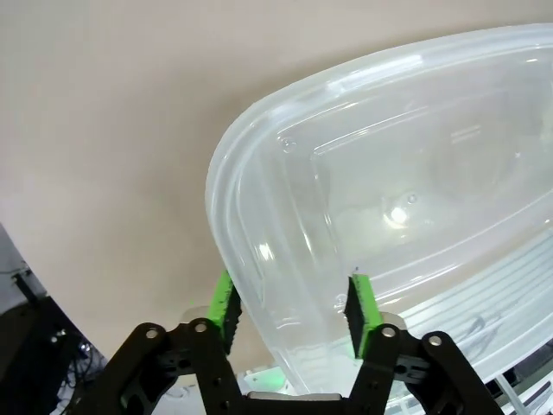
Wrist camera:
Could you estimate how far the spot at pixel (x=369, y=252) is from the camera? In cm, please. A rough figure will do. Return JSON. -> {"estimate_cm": 22}
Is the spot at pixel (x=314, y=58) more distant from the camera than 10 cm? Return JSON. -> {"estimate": true}
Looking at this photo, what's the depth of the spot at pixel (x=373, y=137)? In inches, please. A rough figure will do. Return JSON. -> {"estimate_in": 8}
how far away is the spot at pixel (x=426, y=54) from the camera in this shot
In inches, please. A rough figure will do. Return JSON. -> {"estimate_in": 7}
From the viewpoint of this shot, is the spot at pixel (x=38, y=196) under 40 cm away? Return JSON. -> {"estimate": true}
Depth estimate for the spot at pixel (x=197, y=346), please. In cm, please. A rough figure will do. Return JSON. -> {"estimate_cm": 10}
